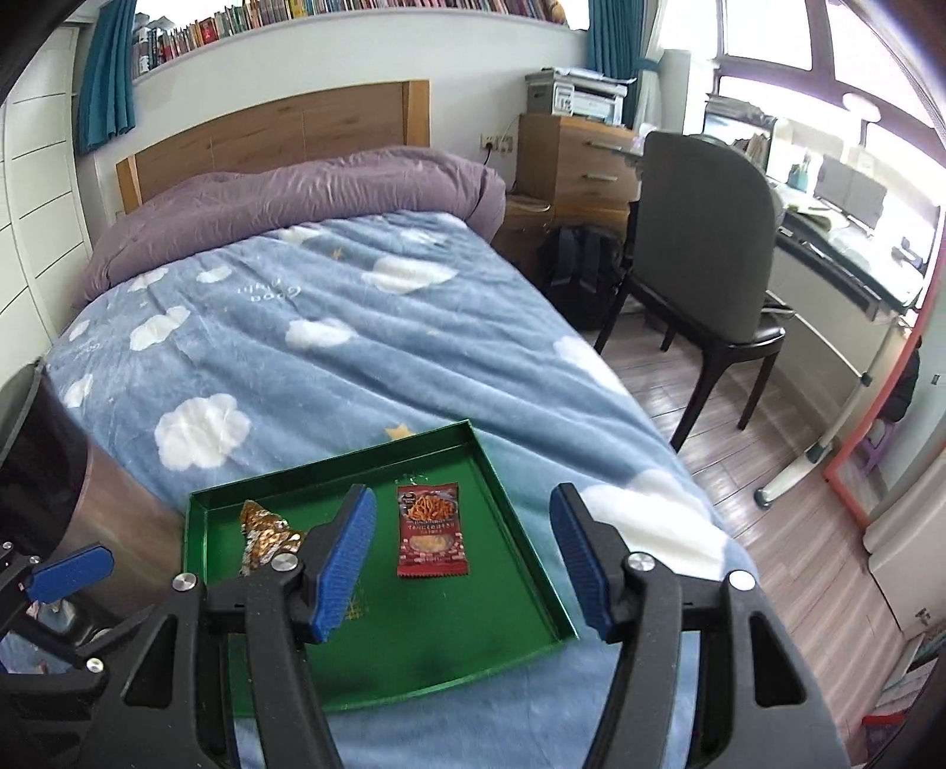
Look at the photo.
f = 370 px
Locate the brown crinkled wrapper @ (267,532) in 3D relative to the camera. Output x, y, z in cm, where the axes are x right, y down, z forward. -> (-15.6, 11.0, 24.9)
